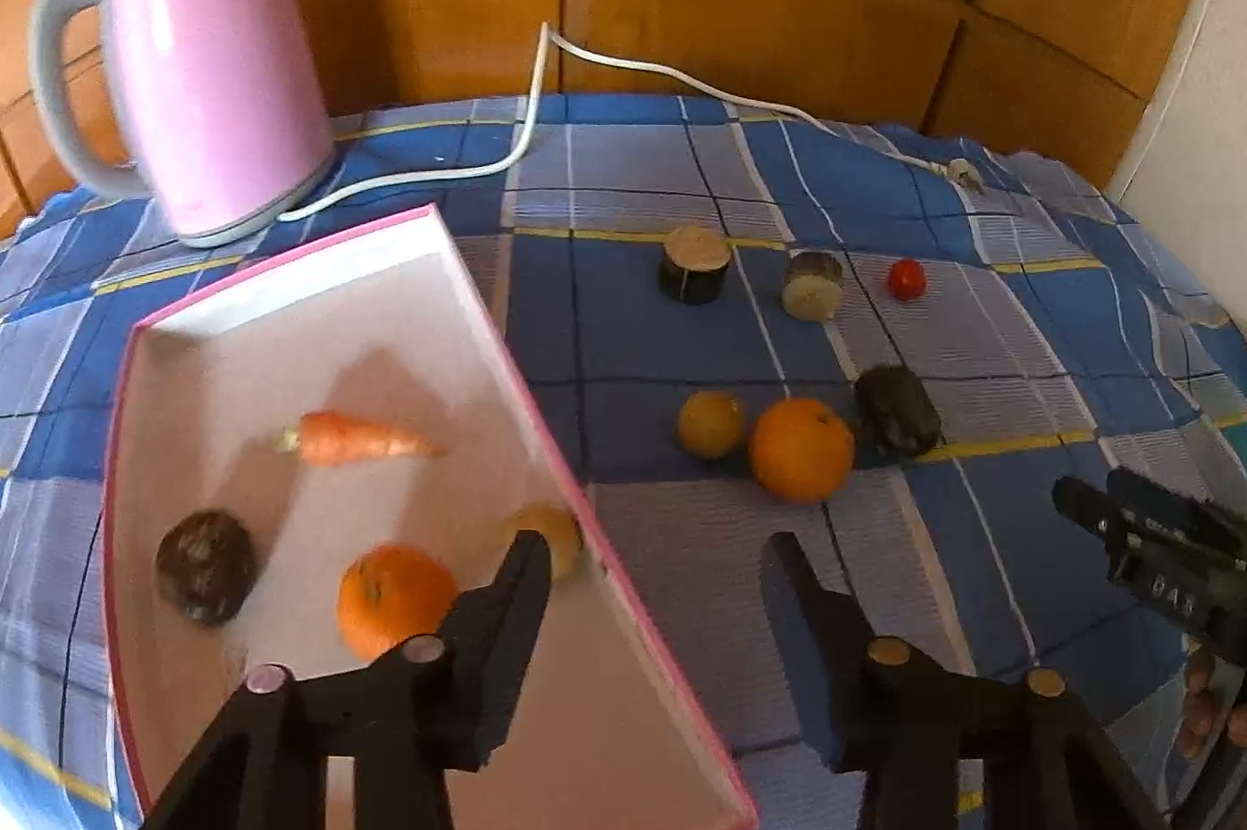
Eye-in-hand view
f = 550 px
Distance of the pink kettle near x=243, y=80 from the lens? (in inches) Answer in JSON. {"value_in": 8.6}
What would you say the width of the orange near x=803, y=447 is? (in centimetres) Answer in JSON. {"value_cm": 4.1}
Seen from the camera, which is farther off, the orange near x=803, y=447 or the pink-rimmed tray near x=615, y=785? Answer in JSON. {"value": "orange"}
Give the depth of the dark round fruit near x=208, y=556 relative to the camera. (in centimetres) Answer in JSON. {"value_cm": 13.9}
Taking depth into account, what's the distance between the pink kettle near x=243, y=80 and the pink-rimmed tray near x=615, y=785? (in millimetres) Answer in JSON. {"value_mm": 396}
